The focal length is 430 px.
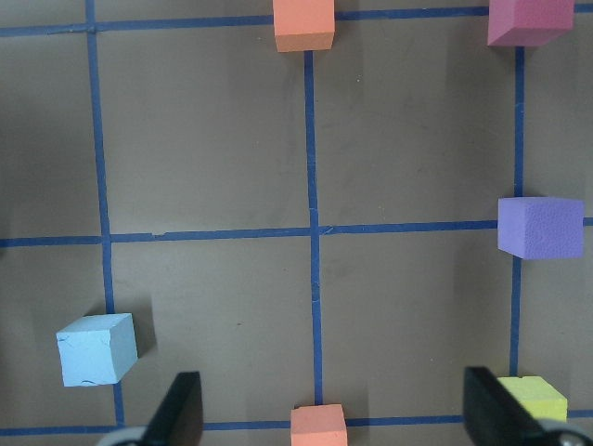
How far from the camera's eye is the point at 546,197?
0.462 m

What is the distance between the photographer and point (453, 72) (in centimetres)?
48.1

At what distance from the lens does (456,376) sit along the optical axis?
51.9 centimetres

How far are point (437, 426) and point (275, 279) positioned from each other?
0.269m

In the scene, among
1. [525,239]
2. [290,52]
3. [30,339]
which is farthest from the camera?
[30,339]

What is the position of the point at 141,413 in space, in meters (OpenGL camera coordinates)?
(-0.190, -0.233, -0.529)

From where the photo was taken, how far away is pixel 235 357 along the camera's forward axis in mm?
520

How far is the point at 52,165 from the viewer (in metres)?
0.497

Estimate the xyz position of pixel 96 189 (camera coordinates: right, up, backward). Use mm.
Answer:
(-232, 39, -500)

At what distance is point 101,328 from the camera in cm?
46.2

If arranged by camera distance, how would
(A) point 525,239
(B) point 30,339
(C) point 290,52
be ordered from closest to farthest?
1. (A) point 525,239
2. (C) point 290,52
3. (B) point 30,339

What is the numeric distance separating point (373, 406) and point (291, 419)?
10.2cm

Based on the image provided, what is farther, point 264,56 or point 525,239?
point 264,56

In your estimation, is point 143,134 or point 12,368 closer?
point 143,134

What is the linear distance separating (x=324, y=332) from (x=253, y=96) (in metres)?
0.286

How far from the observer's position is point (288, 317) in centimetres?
51.4

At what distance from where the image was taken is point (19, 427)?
53.3 centimetres

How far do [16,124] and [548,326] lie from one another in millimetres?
665

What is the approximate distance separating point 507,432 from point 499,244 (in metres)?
0.420

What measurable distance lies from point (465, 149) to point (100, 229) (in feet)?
1.413

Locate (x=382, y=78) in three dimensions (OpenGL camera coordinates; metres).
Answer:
(0.096, 0.161, -0.482)

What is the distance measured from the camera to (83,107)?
48.9 centimetres

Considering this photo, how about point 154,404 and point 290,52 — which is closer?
point 290,52
